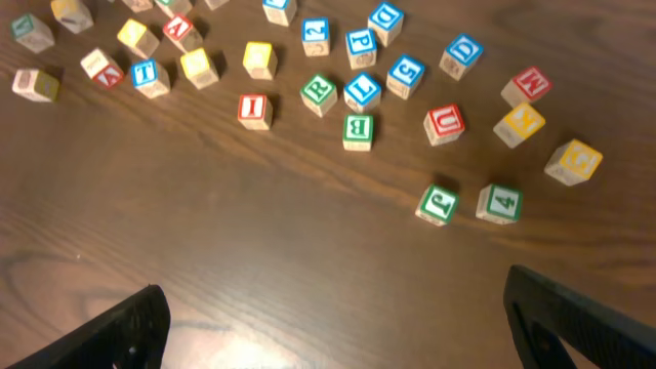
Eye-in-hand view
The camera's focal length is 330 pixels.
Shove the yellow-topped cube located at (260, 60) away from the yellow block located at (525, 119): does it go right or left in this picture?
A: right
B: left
B: left
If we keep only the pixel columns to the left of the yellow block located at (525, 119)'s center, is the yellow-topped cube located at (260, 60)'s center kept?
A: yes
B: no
A: yes
